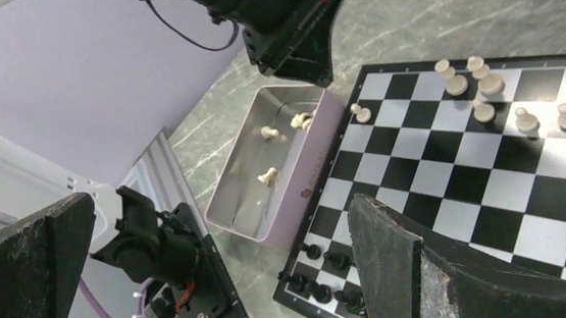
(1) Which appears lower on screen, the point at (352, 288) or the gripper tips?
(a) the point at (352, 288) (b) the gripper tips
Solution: (a)
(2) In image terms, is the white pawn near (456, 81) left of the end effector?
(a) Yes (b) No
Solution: (b)
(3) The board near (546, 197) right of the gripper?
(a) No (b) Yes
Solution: (b)
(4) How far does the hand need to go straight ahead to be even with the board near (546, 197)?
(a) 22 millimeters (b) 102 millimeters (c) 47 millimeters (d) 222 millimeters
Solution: (b)
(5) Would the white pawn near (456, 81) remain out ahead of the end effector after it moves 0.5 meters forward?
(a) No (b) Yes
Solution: (a)
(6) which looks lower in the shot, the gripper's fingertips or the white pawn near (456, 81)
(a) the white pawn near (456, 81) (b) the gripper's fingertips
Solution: (b)
